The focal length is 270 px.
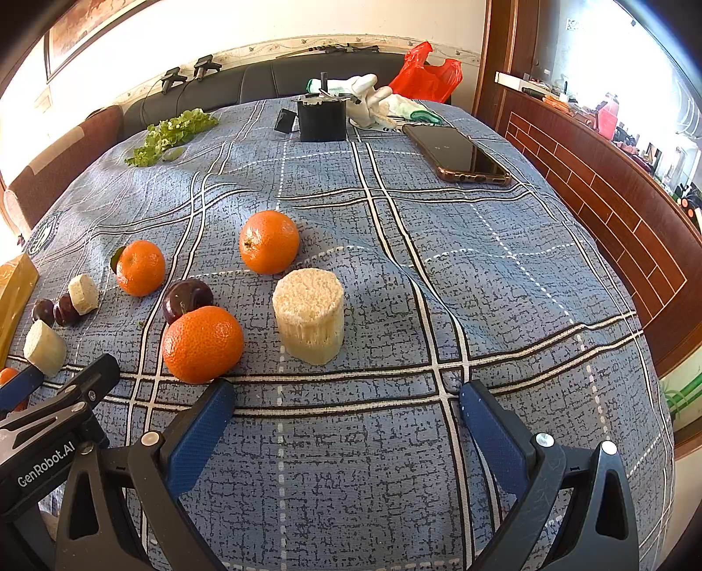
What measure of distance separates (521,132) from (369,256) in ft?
3.693

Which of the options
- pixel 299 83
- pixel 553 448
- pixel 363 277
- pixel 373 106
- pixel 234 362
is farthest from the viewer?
pixel 299 83

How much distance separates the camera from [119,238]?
175 millimetres

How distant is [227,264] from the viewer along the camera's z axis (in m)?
0.156

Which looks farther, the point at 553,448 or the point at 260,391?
the point at 260,391

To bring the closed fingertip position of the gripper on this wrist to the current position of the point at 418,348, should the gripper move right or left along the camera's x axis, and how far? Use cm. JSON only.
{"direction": "right", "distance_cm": 3.1}

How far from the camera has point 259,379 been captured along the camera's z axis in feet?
0.373

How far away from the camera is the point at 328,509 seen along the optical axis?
8.0 centimetres

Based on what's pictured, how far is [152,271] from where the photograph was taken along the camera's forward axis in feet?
0.435

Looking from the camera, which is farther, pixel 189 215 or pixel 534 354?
pixel 189 215

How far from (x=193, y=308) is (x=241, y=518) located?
9.8cm

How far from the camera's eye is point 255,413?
0.104 metres

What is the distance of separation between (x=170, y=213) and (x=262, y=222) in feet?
0.452

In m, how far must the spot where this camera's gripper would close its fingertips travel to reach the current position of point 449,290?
0.069

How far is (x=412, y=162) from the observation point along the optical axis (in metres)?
0.228

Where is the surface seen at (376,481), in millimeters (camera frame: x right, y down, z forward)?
(11, 67, 86)

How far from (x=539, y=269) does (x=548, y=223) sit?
61 millimetres

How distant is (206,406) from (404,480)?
7.8 centimetres

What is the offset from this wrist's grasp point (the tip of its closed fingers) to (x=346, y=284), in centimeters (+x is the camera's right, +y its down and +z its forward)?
(-0.1, -4.6, 0.6)

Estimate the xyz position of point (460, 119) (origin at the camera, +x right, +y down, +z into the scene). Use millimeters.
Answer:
(185, -297, 334)

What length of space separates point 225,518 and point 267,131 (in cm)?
40.1

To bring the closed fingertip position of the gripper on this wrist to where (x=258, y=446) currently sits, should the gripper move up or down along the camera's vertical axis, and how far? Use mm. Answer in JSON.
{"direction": "down", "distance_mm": 22}

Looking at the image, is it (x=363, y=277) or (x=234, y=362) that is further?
(x=363, y=277)

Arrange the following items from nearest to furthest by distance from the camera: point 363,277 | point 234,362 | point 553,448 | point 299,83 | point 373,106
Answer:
point 553,448 < point 234,362 < point 363,277 < point 373,106 < point 299,83

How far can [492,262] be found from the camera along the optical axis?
14.2 centimetres

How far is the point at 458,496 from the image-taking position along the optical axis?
0.076 m

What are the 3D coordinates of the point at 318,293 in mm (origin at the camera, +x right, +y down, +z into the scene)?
(-11, -4, 104)
